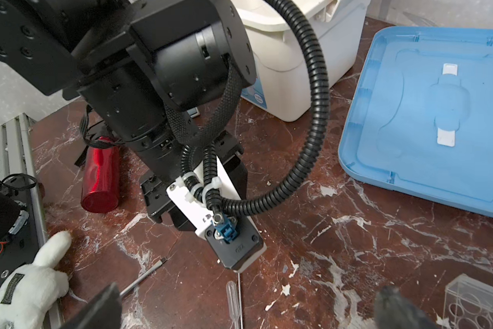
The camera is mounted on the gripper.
Query: The gripper must shift which way to line up with the Lid at <462, 130>, left or right?
Result: right
Query: Given the gripper's current pointing direction, how far ahead of the fingertips is the Lid at <462, 130> in centimetres? Just the number.
Result: 25.0
